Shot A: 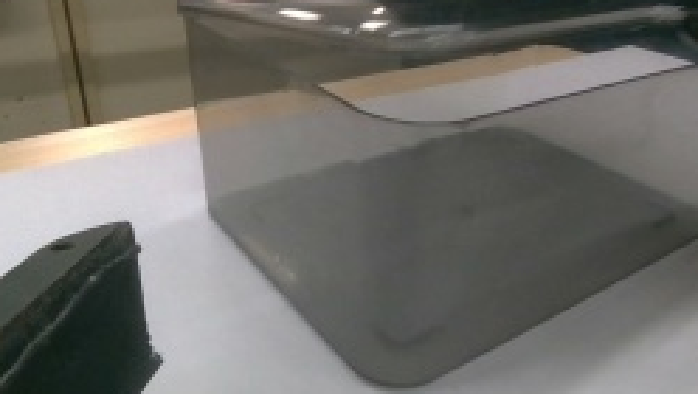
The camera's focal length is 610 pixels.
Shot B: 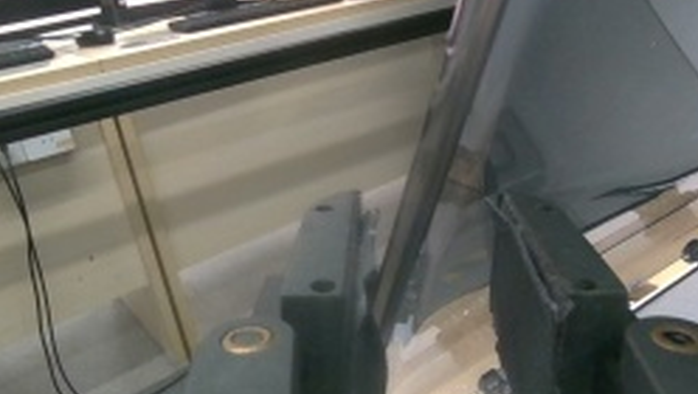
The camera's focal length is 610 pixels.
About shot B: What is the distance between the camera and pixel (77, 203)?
48.0 in
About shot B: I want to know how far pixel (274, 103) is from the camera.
55.8 in
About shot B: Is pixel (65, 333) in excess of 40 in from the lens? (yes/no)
yes
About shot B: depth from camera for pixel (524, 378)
3.3 in
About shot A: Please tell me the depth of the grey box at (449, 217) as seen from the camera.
6.9 in
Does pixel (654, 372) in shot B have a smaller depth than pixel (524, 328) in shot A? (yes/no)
yes
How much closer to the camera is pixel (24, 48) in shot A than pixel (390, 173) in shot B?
14.2 in
